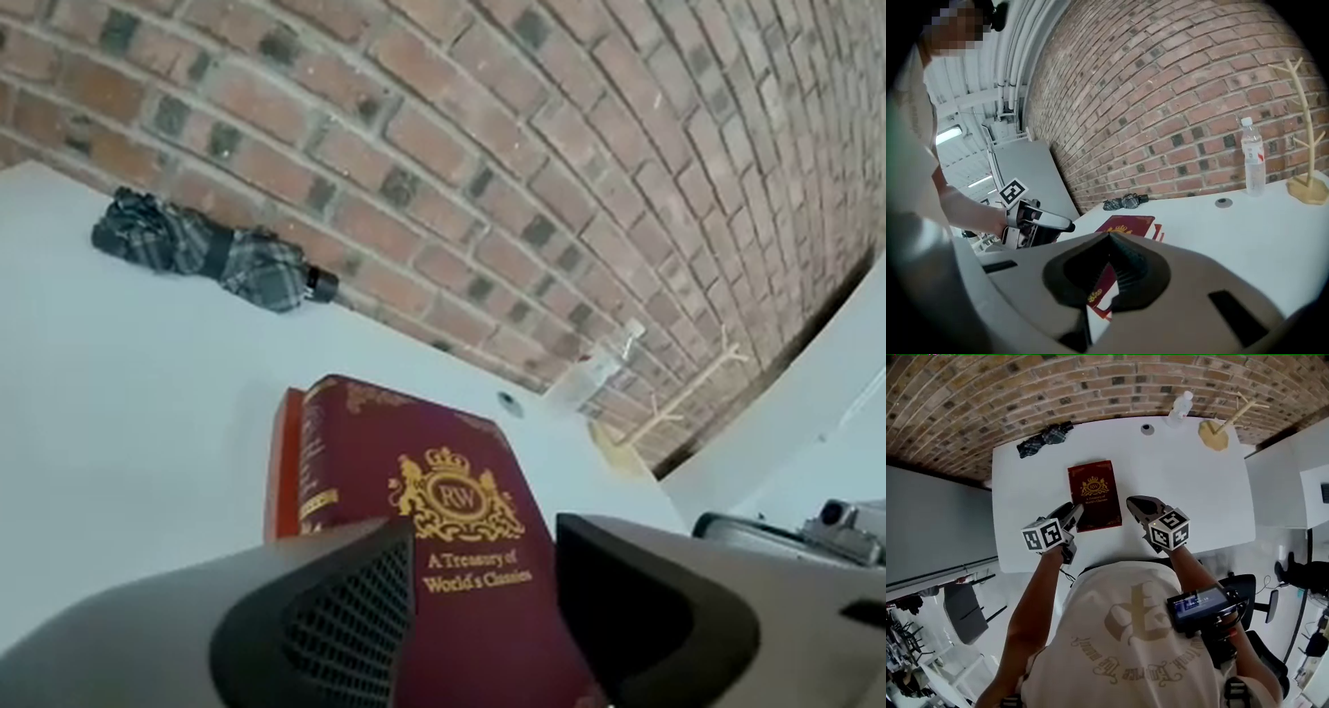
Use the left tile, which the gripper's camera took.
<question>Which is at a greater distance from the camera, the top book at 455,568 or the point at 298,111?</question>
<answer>the point at 298,111</answer>
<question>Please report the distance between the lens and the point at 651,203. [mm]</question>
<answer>457 millimetres</answer>
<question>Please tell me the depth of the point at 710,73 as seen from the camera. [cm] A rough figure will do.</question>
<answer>33 centimetres</answer>
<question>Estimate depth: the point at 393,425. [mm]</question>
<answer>218 millimetres</answer>
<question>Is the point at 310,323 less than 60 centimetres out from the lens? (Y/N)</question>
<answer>Y</answer>
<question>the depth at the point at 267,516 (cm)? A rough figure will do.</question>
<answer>19 centimetres</answer>
